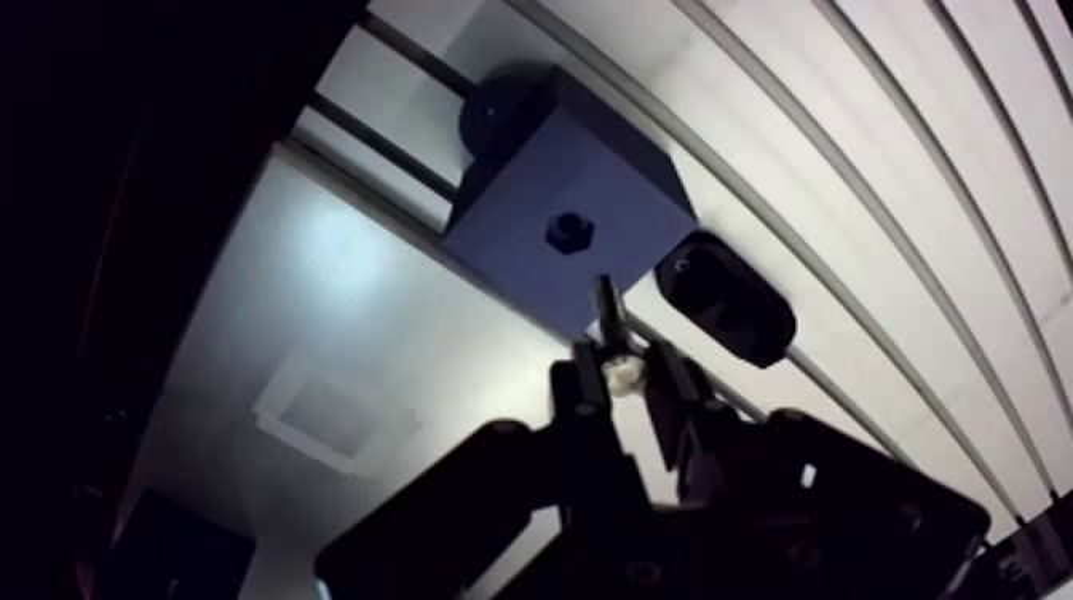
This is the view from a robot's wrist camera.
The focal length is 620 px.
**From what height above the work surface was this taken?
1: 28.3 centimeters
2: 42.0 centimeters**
1

